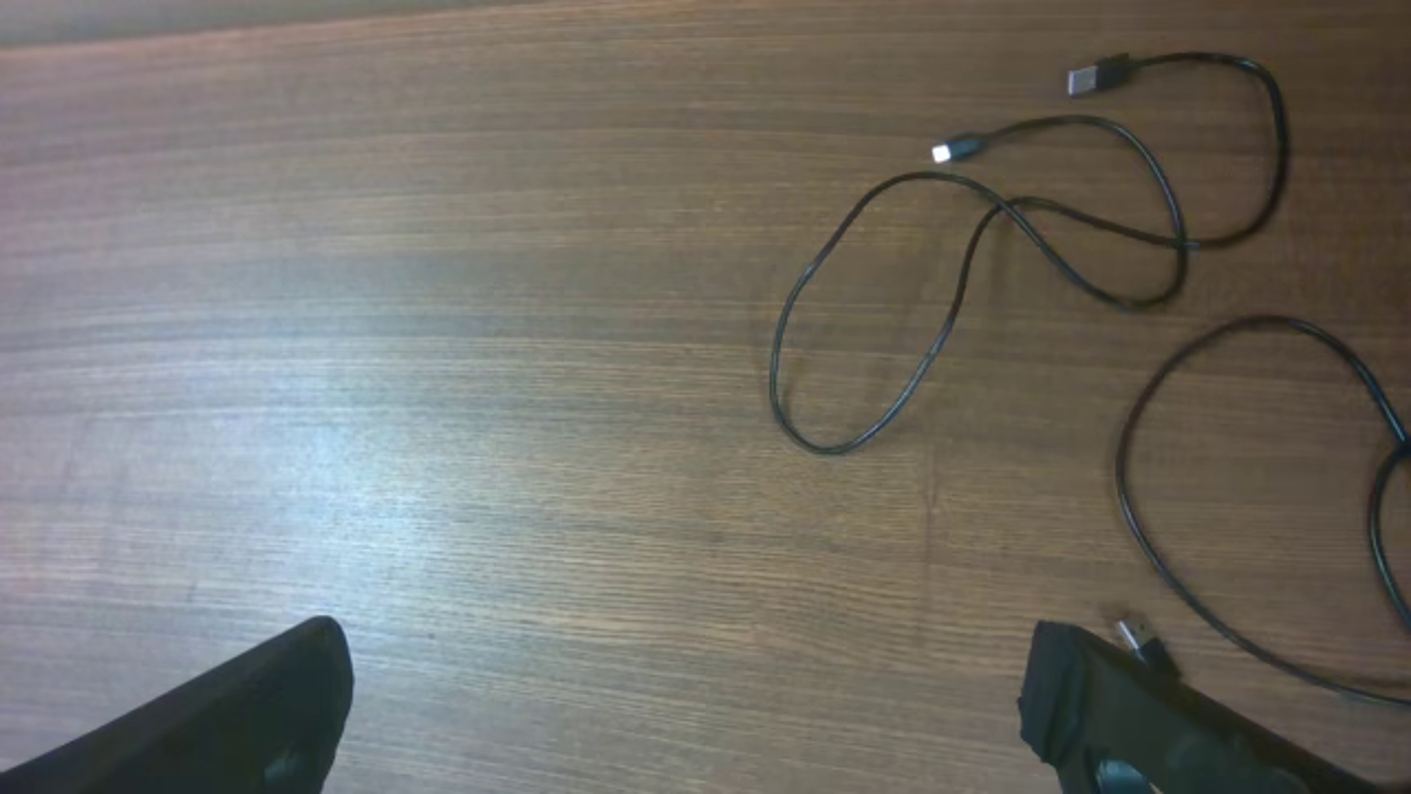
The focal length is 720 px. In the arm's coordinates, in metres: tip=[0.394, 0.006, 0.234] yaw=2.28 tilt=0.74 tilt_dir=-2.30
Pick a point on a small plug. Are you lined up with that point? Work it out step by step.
Small plug: pixel (1105, 76)
Spot straight below the gripper: (766, 631)
Offset right in the image ~ 0.188 m
Offset up in the image ~ 0.283 m
Image right, in the arm's axes = (cos(yaw), sin(yaw)) = (cos(2.28), sin(2.28)) = (-0.651, 0.759)
Image up, in the arm's axes = (-sin(yaw), cos(yaw)) = (-0.759, -0.651)
Move = offset right * image right + offset up * image up = 0.188 * (-0.651, 0.759) + 0.283 * (-0.759, -0.651) = (-0.337, -0.042) m
New position = tip + move = (0.394, 0.006) + (-0.337, -0.042) = (0.057, -0.036) m
Length of the move = sqrt((-0.337)**2 + (-0.042)**2) = 0.340 m
Lined up (within 0.02 m)? 0.340 >= 0.02, so no
